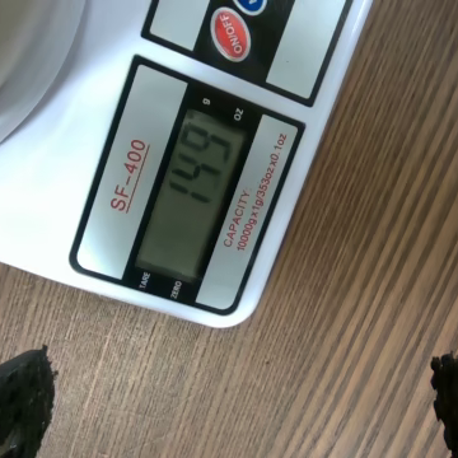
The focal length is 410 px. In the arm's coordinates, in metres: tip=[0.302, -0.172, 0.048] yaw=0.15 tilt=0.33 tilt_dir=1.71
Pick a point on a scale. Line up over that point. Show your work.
Scale: at (130, 197)
Where the gripper would land: (251, 313)
Offset right in the picture: about -0.038 m
Offset up in the picture: about 0.039 m
Picture right, in the arm's axes = (cos(yaw), sin(yaw)) = (cos(0.15), sin(0.15)) = (0.989, 0.149)
Picture up, in the arm's axes = (-sin(yaw), cos(yaw)) = (-0.149, 0.989)
Move = offset right * picture right + offset up * picture up = -0.038 * (0.989, 0.149) + 0.039 * (-0.149, 0.989) = (-0.043, 0.033) m
New position = tip + move = (0.302, -0.172) + (-0.043, 0.033) = (0.259, -0.139) m
Length of the move = sqrt((-0.043)^2 + 0.033^2) = 0.054 m
Lined up before the move (within 0.02 m)? 0.054 >= 0.02, so no
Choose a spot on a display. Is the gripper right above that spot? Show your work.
Display: at (206, 152)
Where the gripper would land: (251, 313)
Offset right in the picture: about -0.014 m
Offset up in the picture: about 0.054 m
Picture right, in the arm's axes = (cos(yaw), sin(yaw)) = (cos(0.15), sin(0.15)) = (0.989, 0.149)
Picture up, in the arm's axes = (-sin(yaw), cos(yaw)) = (-0.149, 0.989)
Move = offset right * picture right + offset up * picture up = -0.014 * (0.989, 0.149) + 0.054 * (-0.149, 0.989) = (-0.022, 0.051) m
New position = tip + move = (0.302, -0.172) + (-0.022, 0.051) = (0.280, -0.121) m
Length of the move = sqrt((-0.022)^2 + 0.051^2) = 0.056 m
Lined up (within 0.02 m)? 0.056 >= 0.02, so no
